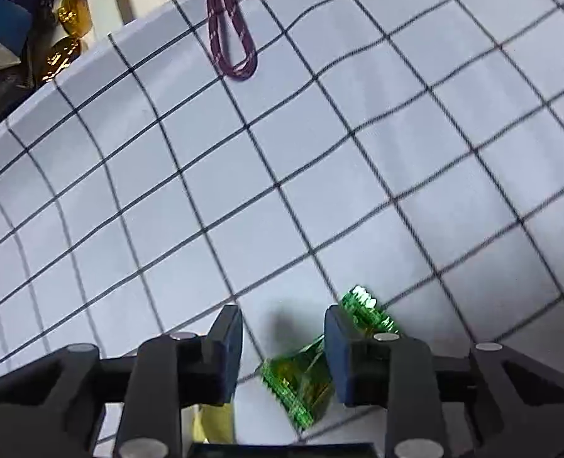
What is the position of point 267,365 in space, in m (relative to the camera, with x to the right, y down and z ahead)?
(-0.006, 0.057, 0.190)

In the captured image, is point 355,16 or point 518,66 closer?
point 518,66

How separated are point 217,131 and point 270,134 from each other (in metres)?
0.028

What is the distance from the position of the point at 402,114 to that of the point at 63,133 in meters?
0.188

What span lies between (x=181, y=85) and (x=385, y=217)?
0.131 metres

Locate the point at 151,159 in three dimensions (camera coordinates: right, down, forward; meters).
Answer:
(-0.068, -0.036, 0.239)

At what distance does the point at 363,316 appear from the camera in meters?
0.182

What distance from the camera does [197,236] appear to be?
0.220 metres

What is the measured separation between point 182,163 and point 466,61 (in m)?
0.145

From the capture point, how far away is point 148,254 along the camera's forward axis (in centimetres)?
22.8

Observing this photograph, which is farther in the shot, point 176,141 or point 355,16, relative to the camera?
point 176,141

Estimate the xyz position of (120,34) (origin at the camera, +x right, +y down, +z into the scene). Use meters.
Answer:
(-0.089, -0.106, 0.232)

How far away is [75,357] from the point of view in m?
0.084

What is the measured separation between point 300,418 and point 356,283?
60 millimetres

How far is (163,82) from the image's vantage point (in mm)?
244

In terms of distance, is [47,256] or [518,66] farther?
[47,256]

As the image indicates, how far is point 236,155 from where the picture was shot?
0.726ft

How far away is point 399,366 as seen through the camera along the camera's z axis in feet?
0.274

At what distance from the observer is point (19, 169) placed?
0.832 ft

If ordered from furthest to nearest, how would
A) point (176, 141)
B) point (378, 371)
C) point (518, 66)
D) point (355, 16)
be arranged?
point (176, 141) → point (355, 16) → point (518, 66) → point (378, 371)

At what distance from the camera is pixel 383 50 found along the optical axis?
0.204 m

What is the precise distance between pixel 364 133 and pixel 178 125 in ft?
0.322

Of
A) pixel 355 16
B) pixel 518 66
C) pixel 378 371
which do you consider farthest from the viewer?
pixel 355 16
